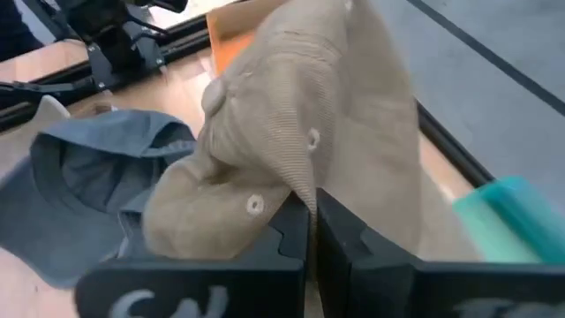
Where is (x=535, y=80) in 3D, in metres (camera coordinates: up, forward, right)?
(0.405, 1.486, 1.329)

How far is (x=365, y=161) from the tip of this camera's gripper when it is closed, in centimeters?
5.7

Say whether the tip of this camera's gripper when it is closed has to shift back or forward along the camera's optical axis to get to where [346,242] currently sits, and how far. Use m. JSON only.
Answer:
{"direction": "back", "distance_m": 0.043}

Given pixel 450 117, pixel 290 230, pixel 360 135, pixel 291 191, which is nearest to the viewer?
pixel 290 230

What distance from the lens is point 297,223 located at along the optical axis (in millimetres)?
75

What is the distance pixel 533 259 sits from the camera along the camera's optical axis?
12.64 inches

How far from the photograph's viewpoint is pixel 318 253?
89mm

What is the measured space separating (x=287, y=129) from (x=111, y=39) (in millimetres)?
505

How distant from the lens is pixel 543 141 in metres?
1.316

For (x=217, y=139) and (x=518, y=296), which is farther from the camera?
(x=217, y=139)

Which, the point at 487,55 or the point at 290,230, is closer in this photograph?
the point at 290,230

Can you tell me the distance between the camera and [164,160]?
1.386ft

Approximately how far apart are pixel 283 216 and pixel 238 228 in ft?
0.107

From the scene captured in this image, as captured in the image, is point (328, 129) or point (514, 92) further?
point (514, 92)

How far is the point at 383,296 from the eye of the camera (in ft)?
0.153

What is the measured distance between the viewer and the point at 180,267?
0.035 metres

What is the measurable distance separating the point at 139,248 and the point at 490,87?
178.1 cm

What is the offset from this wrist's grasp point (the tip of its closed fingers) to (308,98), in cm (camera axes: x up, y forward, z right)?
(4.3, 0.7, 0.0)

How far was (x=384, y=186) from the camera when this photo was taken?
157mm

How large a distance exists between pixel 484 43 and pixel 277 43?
6.605 ft

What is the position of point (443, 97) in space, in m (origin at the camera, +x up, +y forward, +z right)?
(0.315, 1.480, 0.842)

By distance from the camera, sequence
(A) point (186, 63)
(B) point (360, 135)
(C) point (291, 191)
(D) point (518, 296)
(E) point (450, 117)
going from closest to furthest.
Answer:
(D) point (518, 296) → (C) point (291, 191) → (B) point (360, 135) → (A) point (186, 63) → (E) point (450, 117)

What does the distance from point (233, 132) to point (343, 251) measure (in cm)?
6.5

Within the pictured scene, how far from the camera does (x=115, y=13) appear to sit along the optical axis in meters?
0.439

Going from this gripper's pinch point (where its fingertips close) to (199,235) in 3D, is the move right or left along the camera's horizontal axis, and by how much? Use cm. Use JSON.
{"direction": "left", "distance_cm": 4.3}

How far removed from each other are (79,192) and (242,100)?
0.391 m

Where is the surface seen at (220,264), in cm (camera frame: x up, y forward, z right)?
(-1.3, 3.5, -0.8)
